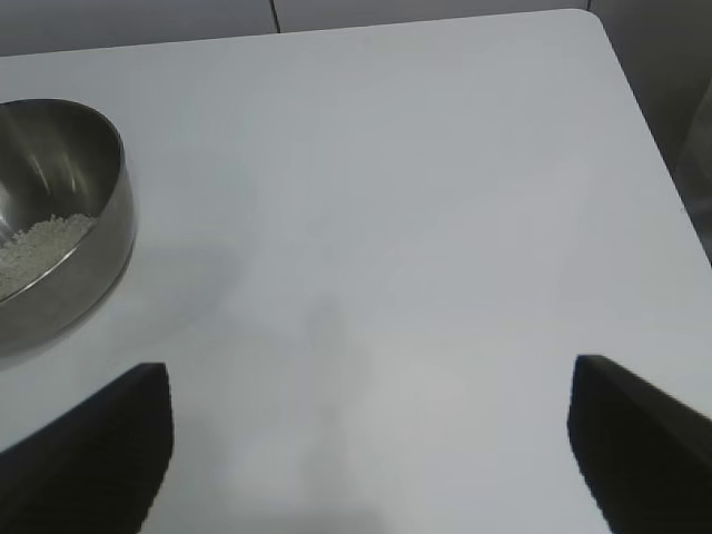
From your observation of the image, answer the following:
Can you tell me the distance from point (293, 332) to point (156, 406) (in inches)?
9.66

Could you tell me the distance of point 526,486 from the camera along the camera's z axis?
293 millimetres

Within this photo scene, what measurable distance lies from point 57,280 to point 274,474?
0.525 feet

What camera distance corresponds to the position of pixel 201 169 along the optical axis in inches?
18.16

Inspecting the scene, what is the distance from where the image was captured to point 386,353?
0.346 metres

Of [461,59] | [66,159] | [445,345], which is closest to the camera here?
[445,345]

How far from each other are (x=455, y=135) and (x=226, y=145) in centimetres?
19.3

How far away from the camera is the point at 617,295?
36.7cm

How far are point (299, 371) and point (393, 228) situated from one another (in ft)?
0.423

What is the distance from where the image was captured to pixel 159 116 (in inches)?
20.08

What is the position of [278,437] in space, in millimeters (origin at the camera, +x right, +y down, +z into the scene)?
(-44, 100, 314)

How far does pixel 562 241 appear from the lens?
397 millimetres

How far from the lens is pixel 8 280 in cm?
40.0

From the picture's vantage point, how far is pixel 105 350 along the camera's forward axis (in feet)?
1.160

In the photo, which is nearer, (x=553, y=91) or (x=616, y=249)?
(x=616, y=249)

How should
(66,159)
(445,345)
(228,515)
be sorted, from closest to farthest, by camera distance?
(228,515)
(445,345)
(66,159)

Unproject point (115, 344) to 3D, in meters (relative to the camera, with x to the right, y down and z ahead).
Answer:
(-0.152, 0.056, 0.356)

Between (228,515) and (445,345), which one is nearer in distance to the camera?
(228,515)

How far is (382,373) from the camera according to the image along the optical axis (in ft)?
1.106

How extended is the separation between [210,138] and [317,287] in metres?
0.190

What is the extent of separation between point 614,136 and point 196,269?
343mm

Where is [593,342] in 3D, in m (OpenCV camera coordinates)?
(0.141, 0.053, 0.346)

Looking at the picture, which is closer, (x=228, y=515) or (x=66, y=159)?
(x=228, y=515)
